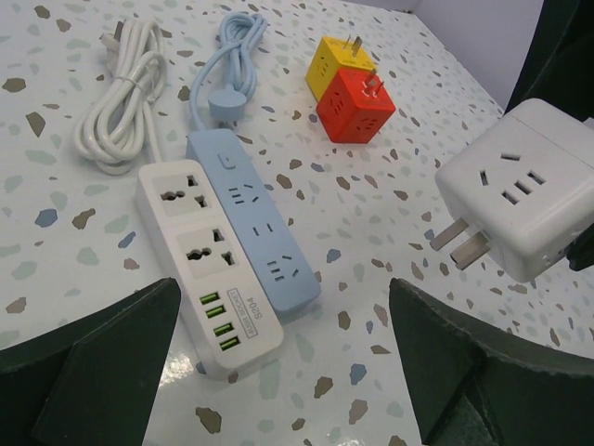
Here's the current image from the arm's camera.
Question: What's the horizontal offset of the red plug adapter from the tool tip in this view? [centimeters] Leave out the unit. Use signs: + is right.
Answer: 6.6

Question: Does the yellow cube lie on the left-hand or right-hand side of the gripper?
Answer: right

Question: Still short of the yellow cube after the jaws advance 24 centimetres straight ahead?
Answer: Yes.

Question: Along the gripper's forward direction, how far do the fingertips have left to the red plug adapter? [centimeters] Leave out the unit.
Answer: 26.8

